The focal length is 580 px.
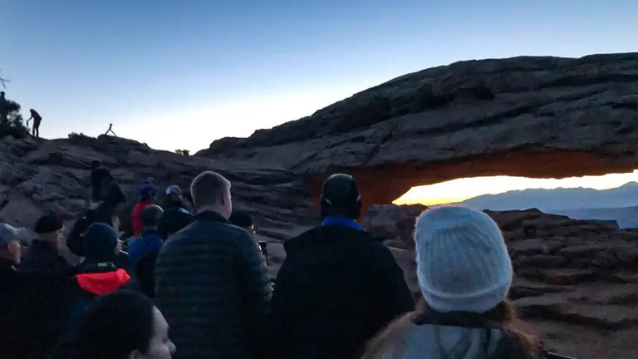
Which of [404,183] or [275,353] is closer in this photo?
[275,353]

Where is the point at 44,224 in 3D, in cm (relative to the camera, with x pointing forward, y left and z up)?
(426, 201, -33)

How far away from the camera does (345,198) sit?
116 inches

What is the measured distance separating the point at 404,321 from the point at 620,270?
9.30 meters

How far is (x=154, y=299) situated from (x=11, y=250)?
3.02 ft

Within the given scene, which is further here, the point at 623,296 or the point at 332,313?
the point at 623,296

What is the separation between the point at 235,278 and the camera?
308 cm

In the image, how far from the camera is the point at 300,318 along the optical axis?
9.30 ft

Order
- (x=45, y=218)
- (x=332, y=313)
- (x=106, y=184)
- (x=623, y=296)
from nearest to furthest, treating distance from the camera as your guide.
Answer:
(x=332, y=313)
(x=45, y=218)
(x=623, y=296)
(x=106, y=184)

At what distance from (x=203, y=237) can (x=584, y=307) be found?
7.45 m

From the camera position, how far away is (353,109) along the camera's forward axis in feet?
56.1

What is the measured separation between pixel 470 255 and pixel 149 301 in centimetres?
96

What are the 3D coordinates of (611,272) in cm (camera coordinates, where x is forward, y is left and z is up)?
(954, -480, -153)

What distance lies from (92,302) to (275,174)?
49.6ft

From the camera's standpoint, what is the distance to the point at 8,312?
304 centimetres

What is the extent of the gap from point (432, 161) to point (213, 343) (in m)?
12.0

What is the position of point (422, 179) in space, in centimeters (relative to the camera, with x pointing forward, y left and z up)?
(1639, -291, 1)

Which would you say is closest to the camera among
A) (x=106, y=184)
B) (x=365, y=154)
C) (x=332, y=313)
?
(x=332, y=313)

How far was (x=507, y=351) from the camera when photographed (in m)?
1.42

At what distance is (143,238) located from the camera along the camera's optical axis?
4320 mm

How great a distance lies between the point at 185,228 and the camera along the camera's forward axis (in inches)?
125

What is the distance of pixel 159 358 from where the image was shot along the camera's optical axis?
1759mm

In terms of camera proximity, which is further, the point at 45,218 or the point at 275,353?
the point at 45,218
